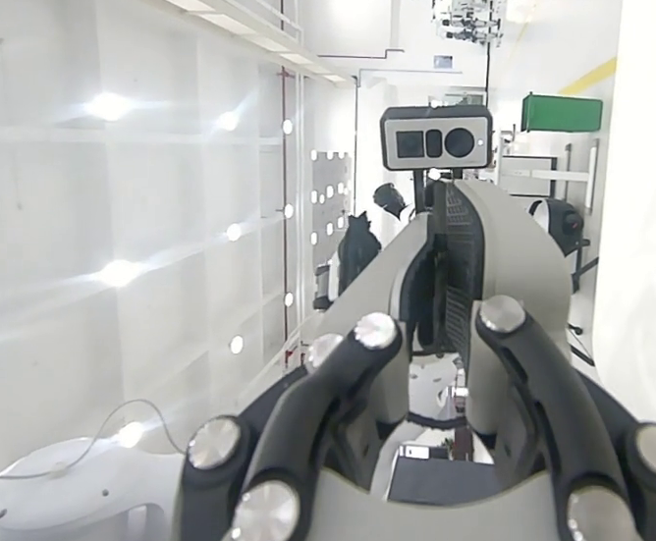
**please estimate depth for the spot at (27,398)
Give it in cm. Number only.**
537.5

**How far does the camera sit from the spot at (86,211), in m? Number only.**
5.554

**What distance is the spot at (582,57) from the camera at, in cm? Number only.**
263.8

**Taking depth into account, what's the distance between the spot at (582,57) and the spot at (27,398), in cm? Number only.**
598.5

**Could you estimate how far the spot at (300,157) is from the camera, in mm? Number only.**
7422

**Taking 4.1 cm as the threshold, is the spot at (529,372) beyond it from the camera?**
yes

